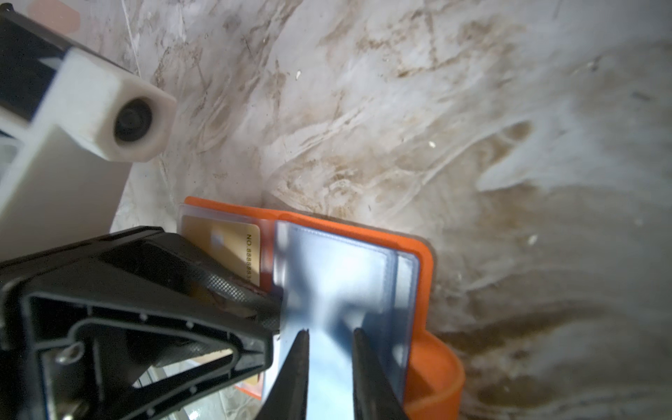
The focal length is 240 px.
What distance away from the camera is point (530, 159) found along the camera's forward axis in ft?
0.224

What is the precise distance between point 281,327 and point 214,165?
11.3 centimetres

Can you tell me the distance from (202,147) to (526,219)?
0.635 ft

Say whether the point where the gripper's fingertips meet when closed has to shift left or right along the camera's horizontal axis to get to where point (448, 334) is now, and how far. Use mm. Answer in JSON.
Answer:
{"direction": "right", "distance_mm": 41}

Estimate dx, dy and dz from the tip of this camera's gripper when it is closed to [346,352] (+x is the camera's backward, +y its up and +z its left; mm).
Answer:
(-7, -8, -7)

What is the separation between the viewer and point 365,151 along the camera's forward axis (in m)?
0.099

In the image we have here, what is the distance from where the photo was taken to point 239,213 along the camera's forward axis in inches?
4.93

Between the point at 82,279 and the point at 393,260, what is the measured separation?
0.109 m

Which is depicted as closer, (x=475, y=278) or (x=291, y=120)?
(x=475, y=278)

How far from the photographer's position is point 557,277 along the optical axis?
6.6 cm

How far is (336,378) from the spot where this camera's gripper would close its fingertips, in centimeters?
2.4

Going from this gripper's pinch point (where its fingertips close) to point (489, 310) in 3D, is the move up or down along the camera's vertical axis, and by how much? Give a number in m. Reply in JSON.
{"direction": "up", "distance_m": 0.020}

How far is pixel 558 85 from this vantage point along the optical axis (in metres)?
0.065

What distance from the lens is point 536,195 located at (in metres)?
0.068

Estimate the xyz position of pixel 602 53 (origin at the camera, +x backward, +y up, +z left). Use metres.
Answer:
(-0.060, 0.037, -0.069)

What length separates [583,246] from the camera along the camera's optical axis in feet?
0.205

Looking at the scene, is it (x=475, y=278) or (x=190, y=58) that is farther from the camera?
(x=190, y=58)

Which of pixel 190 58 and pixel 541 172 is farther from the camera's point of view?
pixel 190 58

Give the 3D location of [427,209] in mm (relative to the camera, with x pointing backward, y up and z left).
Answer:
(-85, -1, -34)

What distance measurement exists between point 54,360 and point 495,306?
0.142m

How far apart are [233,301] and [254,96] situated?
0.355 feet

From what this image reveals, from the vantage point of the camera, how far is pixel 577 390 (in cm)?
6.4

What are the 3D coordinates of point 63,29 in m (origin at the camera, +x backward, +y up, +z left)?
(-0.409, 0.292, 0.468)

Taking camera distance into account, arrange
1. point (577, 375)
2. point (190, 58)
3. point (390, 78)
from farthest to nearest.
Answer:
point (190, 58), point (390, 78), point (577, 375)

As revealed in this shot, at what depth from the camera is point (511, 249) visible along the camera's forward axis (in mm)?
71

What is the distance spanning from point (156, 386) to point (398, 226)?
0.372 feet

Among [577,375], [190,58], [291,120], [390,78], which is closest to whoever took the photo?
[577,375]
